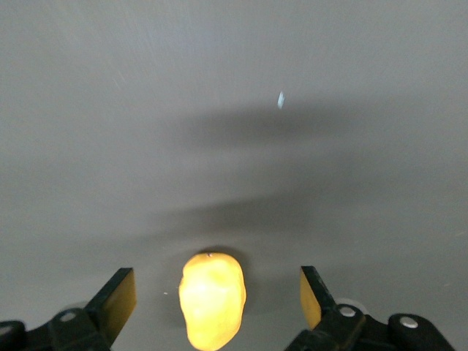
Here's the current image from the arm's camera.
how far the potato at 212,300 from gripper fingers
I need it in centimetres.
8.5 cm
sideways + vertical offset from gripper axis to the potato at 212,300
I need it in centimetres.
1.0 cm to the left; 4.7 cm down
